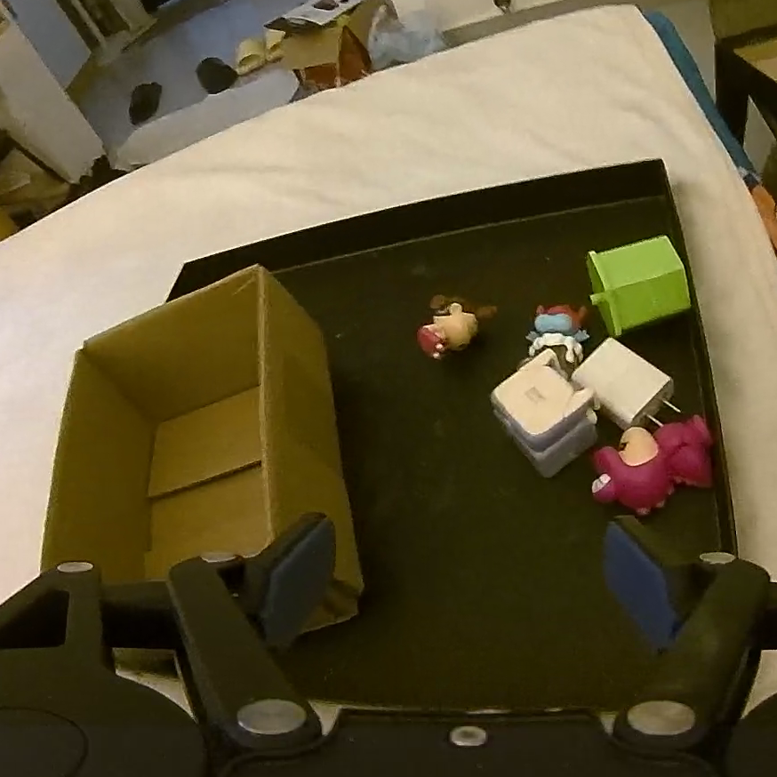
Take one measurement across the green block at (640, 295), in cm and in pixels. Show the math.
Actual span ≈ 4.8 cm
Edge pixels: (628, 244), (647, 325)
Apparent span = √((647 − 628)² + (325 − 244)²) = 83 px
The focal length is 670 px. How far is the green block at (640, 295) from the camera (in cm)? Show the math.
Distance from the camera = focal length × actual span / apparent span = 670 × 4.8 / 83 = 38.7 cm
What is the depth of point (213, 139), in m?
0.728
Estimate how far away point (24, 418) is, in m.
0.546
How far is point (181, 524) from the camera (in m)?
0.401
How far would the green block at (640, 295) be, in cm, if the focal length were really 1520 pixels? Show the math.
Distance from the camera = focal length × actual span / apparent span = 1520 × 4.8 / 83 = 87.9 cm
